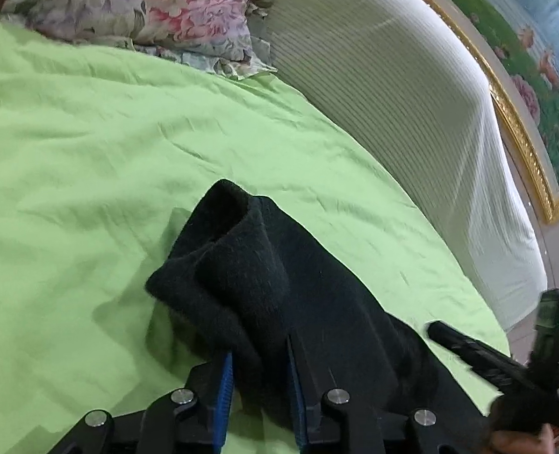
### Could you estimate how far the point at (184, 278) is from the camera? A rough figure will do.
12 cm

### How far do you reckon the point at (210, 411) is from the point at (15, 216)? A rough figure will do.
14 cm

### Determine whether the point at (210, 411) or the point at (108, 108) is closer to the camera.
the point at (210, 411)

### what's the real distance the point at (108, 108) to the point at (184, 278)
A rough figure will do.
18 cm

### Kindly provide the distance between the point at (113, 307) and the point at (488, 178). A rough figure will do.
76 cm

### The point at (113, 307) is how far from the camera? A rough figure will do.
13 cm

